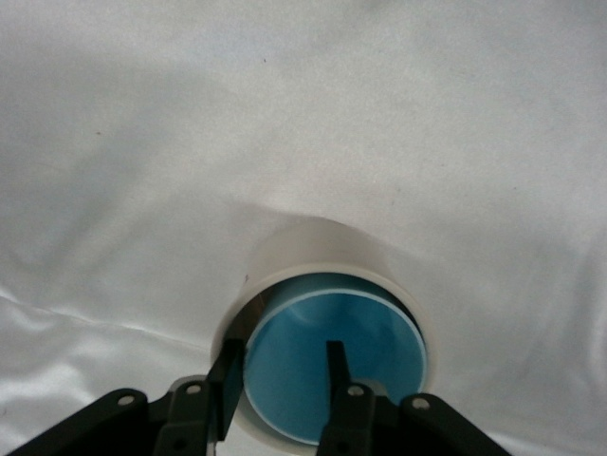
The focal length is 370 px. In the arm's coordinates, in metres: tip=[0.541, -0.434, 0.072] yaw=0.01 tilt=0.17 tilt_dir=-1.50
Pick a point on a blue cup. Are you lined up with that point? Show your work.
Blue cup: at (313, 309)
Going straight down, the gripper lands at: (287, 315)
Error right in the image ≈ 0.015 m
Error up in the image ≈ -0.001 m
Image right, in the arm's axes = (cos(yaw), sin(yaw)) = (cos(0.01), sin(0.01)) = (1.000, 0.010)
Image up, in the arm's axes = (-sin(yaw), cos(yaw)) = (-0.010, 1.000)
Move = error right × image right + error up × image up = 0.015 × (1.000, 0.010) + (-0.001) × (-0.010, 1.000) = (0.015, -0.001) m
Goal = tip + move = (0.541, -0.434) + (0.015, -0.001) = (0.556, -0.435) m
Distance to move = √(0.015² + (-0.001)²) = 0.015 m
Lined up (within 0.02 m)? 0.015 < 0.02, so yes
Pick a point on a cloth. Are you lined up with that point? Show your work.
Cloth: at (174, 132)
Going straight down, the gripper lands at: (287, 315)
Error right in the image ≈ -0.061 m
Error up in the image ≈ 0.106 m
Image right, in the arm's axes = (cos(yaw), sin(yaw)) = (cos(0.01), sin(0.01)) = (1.000, 0.010)
Image up, in the arm's axes = (-sin(yaw), cos(yaw)) = (-0.010, 1.000)
Move = error right × image right + error up × image up = -0.061 × (1.000, 0.010) + 0.106 × (-0.010, 1.000) = (-0.062, 0.105) m
Goal = tip + move = (0.541, -0.434) + (-0.062, 0.105) = (0.479, -0.329) m
Distance to move = √((-0.062)² + 0.105²) = 0.122 m
Lined up (within 0.02 m)? 0.122 ≥ 0.02, so no
